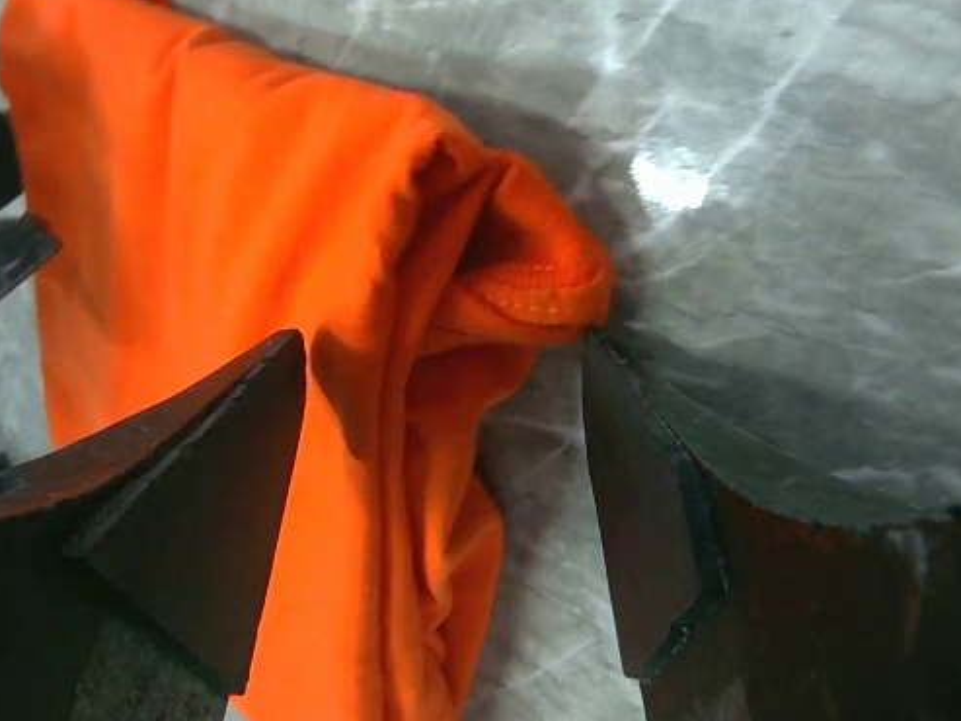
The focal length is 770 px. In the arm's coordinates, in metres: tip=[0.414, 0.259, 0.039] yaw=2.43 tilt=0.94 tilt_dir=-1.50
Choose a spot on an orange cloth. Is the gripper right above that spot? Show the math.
Orange cloth: at (232, 193)
Spot straight below the gripper: (440, 348)
Gap right in the image ~ -0.053 m
Gap up in the image ~ 0.025 m
Image right, in the arm's axes = (cos(yaw), sin(yaw)) = (cos(2.43), sin(2.43)) = (-0.757, 0.653)
Image up, in the arm's axes = (-sin(yaw), cos(yaw)) = (-0.653, -0.757)
Move = gap right * image right + gap up * image up = -0.053 * (-0.757, 0.653) + 0.025 * (-0.653, -0.757) = (0.024, -0.054) m
Target = tip + move = (0.414, 0.259) + (0.024, -0.054) = (0.438, 0.205) m
Length of the move = sqrt(0.024**2 + (-0.054)**2) = 0.059 m
Lined up (within 0.02 m)? 0.059 >= 0.02, so no
